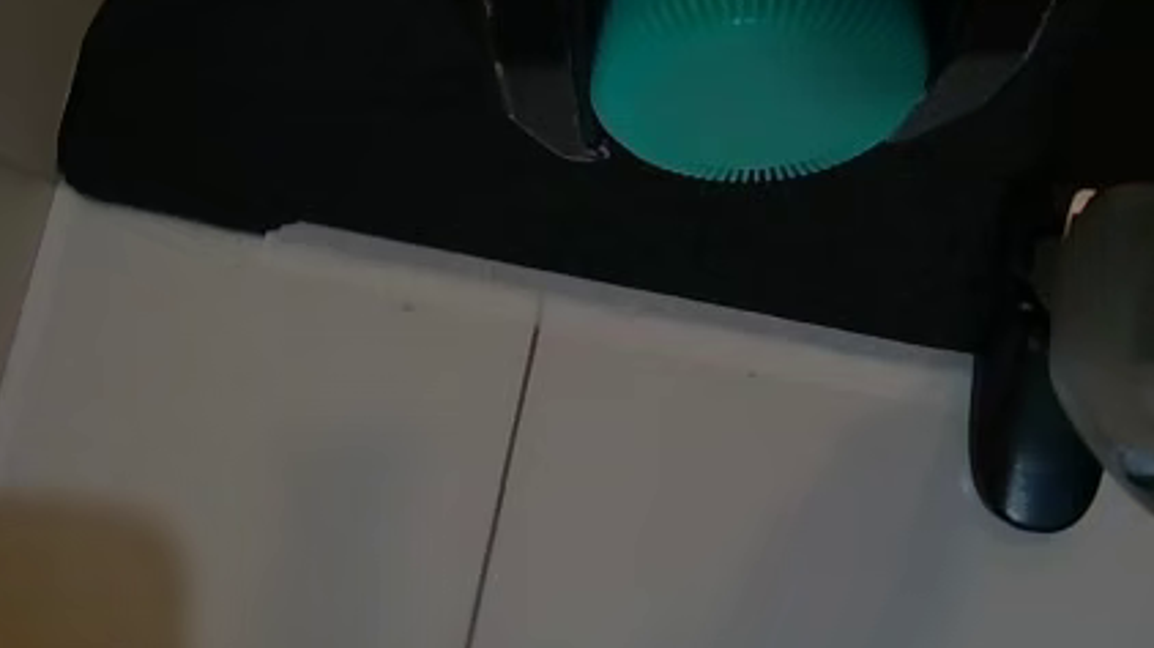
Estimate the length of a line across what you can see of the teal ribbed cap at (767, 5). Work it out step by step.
Actual size ≈ 2.3 cm
Edge pixels: (608, 5), (917, 5)
Size in pixels = 917 - 608 = 309 px
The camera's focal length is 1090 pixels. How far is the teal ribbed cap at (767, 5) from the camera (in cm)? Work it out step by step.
Depth = focal length * actual size / size in pixels = 1090 * 2.3 / 309 = 8.1 cm
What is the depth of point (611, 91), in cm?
8.4
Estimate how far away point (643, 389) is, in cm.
58.0
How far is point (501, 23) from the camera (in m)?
0.074
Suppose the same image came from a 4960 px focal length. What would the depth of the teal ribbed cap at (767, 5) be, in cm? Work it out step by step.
Depth = focal length * actual size / size in pixels = 4960 * 2.3 / 309 = 36.9 cm
